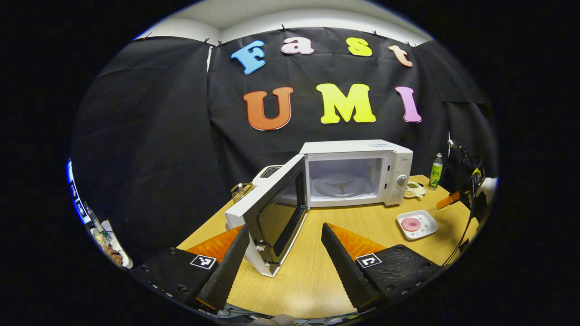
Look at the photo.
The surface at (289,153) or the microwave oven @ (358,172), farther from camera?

Comparing the microwave oven @ (358,172) and the surface at (289,153), the more distant object is the surface at (289,153).

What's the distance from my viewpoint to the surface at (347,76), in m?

The surface at (347,76) appears at a camera distance of 0.688 m.

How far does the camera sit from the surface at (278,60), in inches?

The distance from the camera to the surface at (278,60) is 27.3 in.

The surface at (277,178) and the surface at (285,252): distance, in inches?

The estimated distance from the surface at (285,252) to the surface at (277,178) is 9.0 in.

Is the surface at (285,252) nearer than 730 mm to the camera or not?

yes

